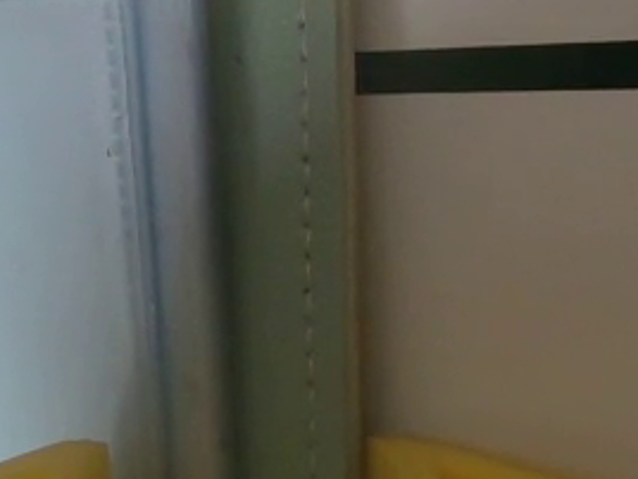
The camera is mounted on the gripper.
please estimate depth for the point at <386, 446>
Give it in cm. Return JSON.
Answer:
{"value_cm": 8.9}
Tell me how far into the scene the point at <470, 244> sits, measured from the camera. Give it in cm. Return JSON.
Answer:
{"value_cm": 8.6}
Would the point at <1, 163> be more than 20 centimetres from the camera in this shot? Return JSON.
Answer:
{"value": false}
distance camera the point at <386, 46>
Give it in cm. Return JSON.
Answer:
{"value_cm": 8.5}
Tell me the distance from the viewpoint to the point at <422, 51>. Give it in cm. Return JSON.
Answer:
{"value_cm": 8.4}
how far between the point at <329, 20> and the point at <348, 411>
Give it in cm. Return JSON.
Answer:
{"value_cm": 3.6}
